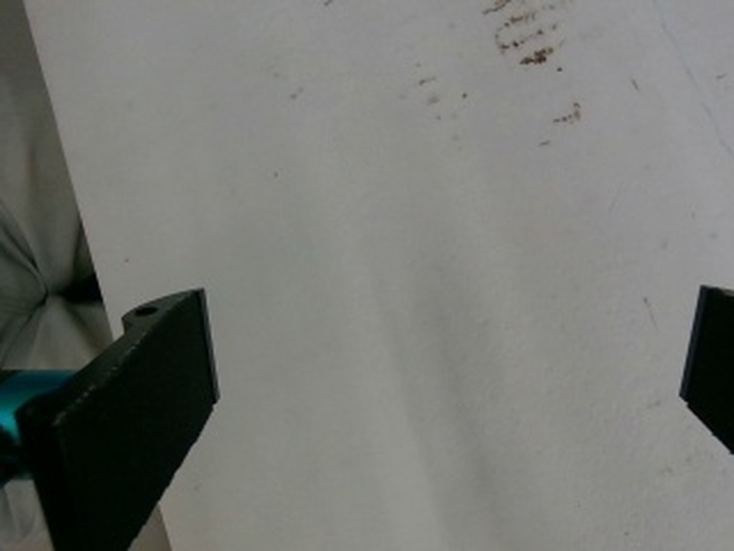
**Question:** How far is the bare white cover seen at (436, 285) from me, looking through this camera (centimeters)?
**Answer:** 22.9

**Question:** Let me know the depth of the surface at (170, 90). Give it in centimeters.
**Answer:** 25.9

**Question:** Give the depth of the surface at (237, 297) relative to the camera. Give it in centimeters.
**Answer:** 24.1

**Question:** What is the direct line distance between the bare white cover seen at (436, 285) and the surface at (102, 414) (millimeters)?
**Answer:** 175

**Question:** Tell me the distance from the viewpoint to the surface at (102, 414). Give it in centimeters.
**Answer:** 6.7

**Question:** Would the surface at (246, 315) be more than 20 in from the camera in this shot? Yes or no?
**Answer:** no

